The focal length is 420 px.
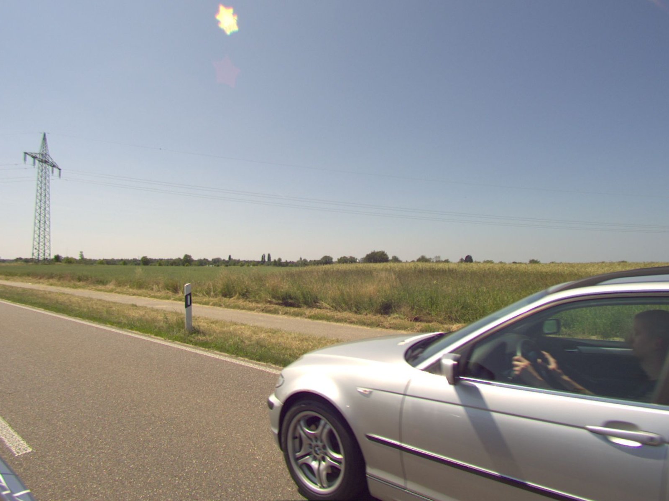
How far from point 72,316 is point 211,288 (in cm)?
821

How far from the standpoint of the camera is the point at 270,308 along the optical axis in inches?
566

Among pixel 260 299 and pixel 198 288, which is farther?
pixel 198 288

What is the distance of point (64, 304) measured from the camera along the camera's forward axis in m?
13.3

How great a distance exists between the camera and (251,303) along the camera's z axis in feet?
54.0

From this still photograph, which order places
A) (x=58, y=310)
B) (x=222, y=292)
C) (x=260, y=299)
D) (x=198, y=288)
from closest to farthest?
(x=58, y=310) < (x=260, y=299) < (x=222, y=292) < (x=198, y=288)

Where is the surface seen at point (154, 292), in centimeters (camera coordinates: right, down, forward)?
(-972, 215, 2178)

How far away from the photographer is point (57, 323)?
9.63 meters

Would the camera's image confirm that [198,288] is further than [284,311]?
Yes

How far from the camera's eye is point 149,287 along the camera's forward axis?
22.3 meters

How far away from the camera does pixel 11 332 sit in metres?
8.23

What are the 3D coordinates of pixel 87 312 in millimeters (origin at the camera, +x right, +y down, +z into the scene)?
(-6986, 1687, 11379)

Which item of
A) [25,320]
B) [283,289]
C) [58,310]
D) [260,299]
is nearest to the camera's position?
[25,320]

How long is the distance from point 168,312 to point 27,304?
209 inches

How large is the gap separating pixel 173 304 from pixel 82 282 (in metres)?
16.5

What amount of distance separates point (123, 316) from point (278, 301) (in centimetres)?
599

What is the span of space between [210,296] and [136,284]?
743cm

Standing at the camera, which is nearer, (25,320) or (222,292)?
(25,320)

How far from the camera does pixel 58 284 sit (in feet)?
98.6

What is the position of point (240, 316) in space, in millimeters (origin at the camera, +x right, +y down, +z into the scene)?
(-3101, 2065, 13211)

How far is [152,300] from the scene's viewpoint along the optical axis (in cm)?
1871

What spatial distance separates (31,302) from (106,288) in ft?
40.4

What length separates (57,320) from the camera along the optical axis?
33.2ft
